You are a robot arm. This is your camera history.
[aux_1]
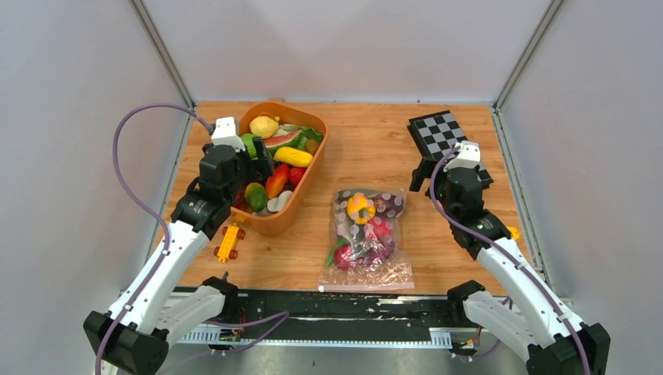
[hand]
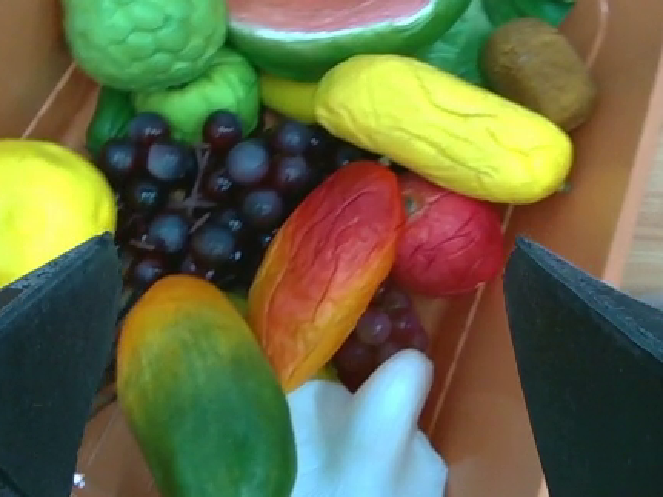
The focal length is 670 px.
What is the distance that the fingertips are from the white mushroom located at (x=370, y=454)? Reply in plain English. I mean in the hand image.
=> 16.5 cm in a straight line.
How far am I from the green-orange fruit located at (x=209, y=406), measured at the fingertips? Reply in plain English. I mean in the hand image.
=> Looks like 12.4 cm.
